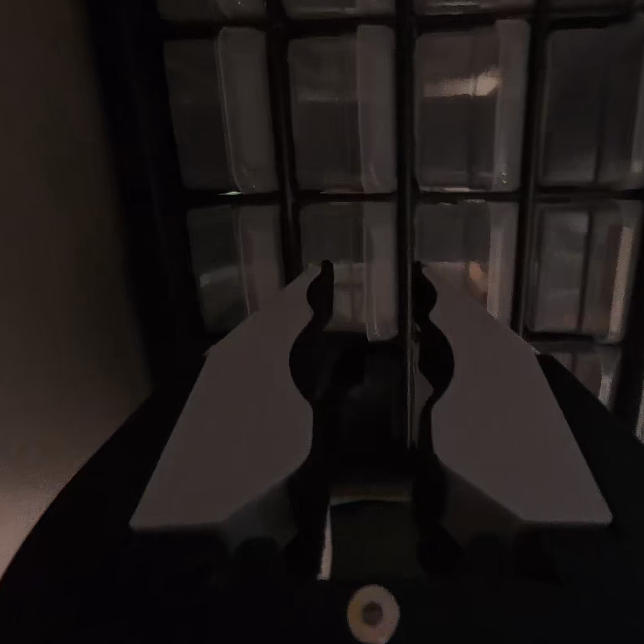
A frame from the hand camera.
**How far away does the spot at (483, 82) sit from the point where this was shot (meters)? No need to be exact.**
0.15 m

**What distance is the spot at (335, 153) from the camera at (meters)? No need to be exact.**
0.17 m

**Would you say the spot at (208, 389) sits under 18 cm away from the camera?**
yes

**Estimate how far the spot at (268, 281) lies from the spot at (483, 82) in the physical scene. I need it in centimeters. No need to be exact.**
11 cm

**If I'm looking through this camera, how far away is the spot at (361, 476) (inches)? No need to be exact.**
8 in

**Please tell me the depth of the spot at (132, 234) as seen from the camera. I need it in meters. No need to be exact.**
0.18 m

